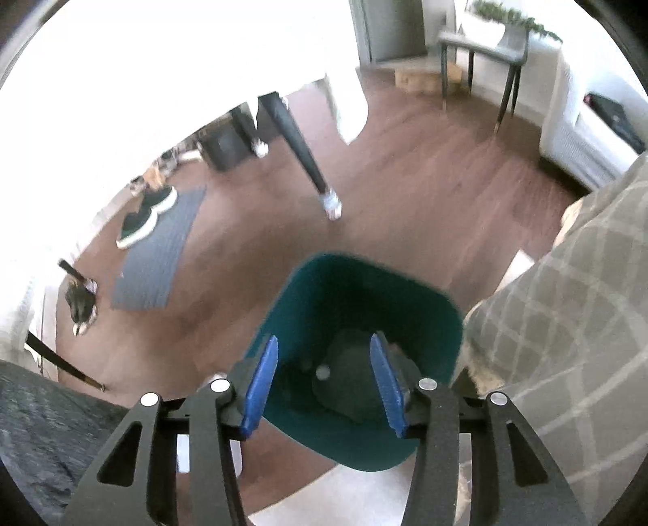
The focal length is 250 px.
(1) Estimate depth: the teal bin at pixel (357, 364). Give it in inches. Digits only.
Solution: 19.4
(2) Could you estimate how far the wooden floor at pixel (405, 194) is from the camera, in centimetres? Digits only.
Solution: 72.5
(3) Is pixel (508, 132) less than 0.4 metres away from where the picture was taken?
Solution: no
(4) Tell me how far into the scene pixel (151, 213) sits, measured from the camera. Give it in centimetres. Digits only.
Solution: 90.7
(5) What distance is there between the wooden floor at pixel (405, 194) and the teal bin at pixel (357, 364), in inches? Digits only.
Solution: 20.8
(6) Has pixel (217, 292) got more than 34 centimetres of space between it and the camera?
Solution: yes
